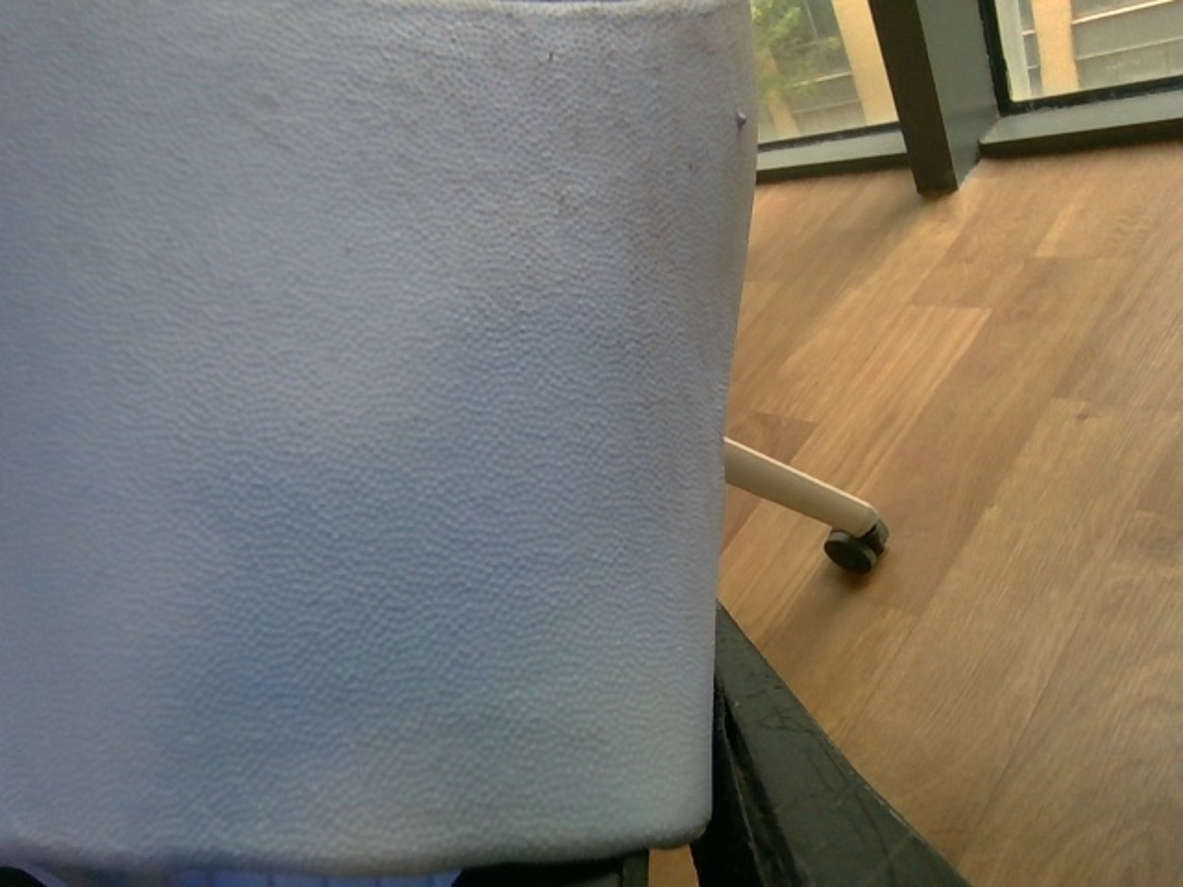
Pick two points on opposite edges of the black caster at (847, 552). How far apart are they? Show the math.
Actual span ≈ 5.3 cm
Opposite edges: (828, 556), (884, 545)
Span in the image = √((884 - 828)² + (556 - 545)²) = 57 px
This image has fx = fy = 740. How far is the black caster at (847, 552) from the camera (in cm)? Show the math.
Depth = focal length · actual span / span in the image = 740 · 5.3 / 57 = 68.8 cm
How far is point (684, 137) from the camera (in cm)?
6.4
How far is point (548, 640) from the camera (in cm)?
6.2
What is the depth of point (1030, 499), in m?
0.691
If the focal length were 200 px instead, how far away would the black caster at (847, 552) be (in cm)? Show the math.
Depth = focal length · actual span / span in the image = 200 · 5.3 / 57 = 18.6 cm
